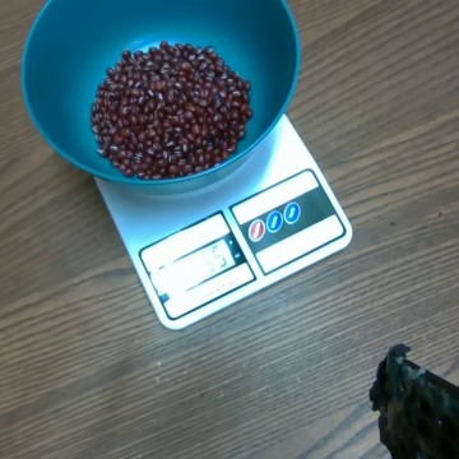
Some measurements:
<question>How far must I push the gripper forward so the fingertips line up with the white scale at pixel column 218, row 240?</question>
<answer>7.6 inches</answer>
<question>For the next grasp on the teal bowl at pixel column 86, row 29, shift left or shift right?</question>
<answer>Left</answer>
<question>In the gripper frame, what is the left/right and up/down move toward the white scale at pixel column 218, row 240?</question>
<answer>1.0 inches to the right, then 2.5 inches down</answer>
